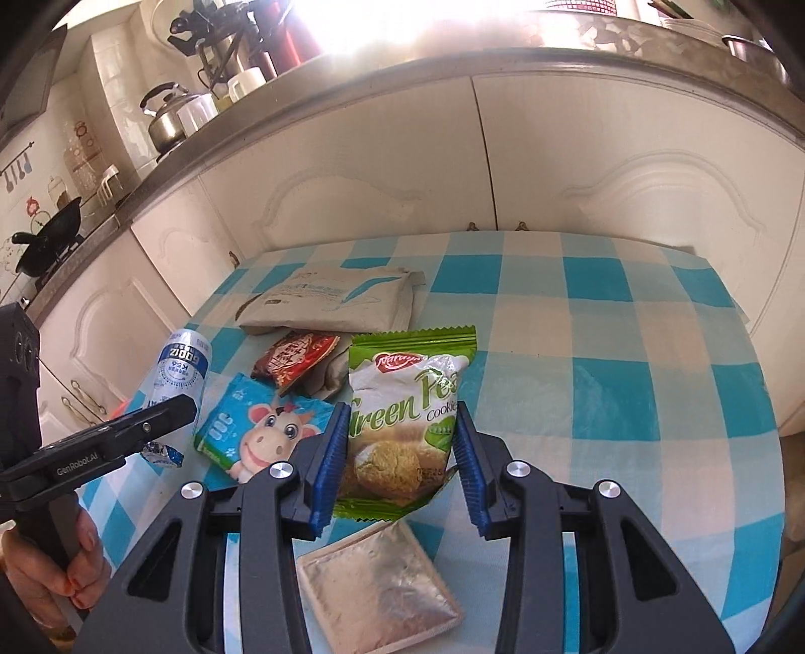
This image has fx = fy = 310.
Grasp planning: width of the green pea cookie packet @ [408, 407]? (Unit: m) 0.037 meters
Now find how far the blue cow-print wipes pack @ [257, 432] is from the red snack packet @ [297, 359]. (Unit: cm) 5.5 centimeters
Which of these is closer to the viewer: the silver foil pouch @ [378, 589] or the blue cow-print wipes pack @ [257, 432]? the silver foil pouch
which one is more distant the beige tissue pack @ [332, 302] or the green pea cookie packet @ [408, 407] the beige tissue pack
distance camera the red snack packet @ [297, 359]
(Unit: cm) 19.3 centimeters
